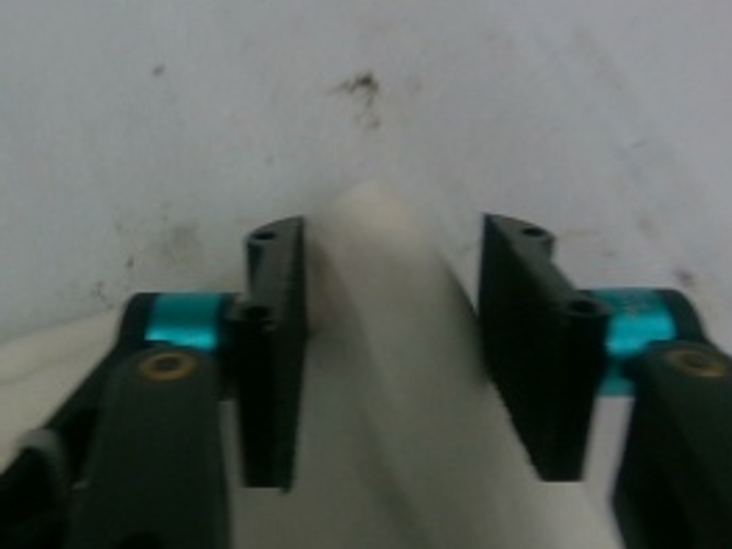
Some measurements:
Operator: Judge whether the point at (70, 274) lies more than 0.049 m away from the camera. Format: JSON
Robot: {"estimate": true}
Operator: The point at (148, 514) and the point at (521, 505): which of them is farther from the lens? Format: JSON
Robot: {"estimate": "point at (521, 505)"}
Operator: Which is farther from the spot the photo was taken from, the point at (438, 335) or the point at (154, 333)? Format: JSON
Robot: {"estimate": "point at (438, 335)"}
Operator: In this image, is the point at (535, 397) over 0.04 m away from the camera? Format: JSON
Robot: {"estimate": true}
